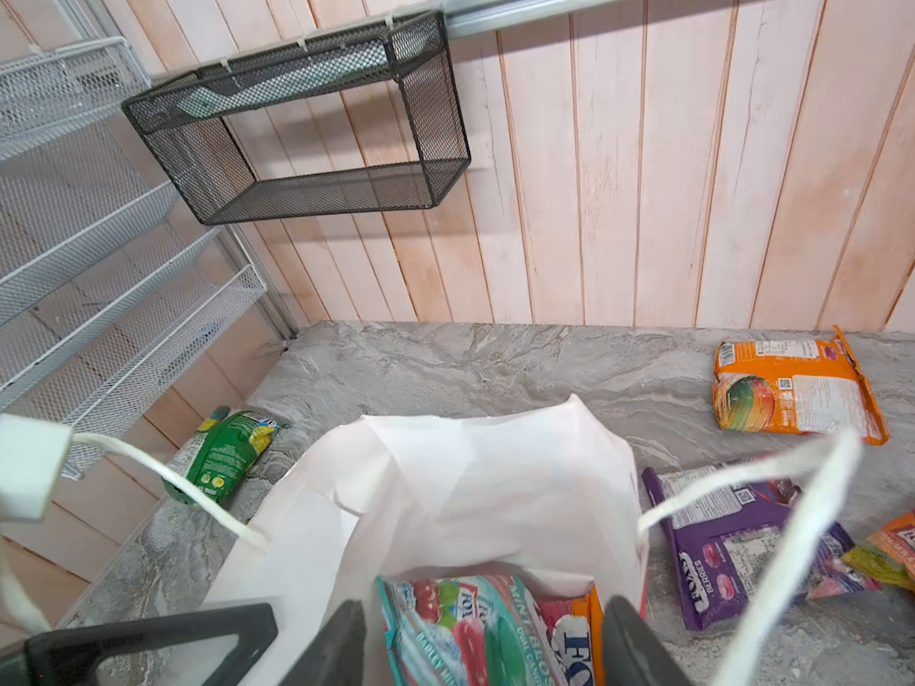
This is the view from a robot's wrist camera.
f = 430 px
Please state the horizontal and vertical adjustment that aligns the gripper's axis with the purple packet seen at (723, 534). 21.3 centimetres right, 19.4 centimetres down.
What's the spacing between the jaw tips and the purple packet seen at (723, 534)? Around 35.7 centimetres.
